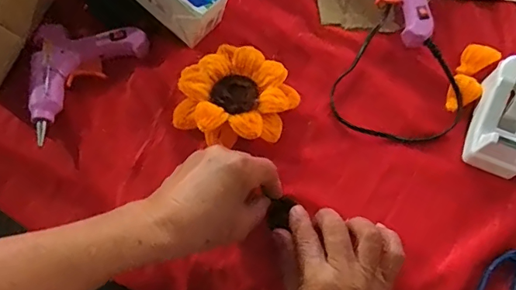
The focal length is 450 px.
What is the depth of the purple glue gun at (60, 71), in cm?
43.4
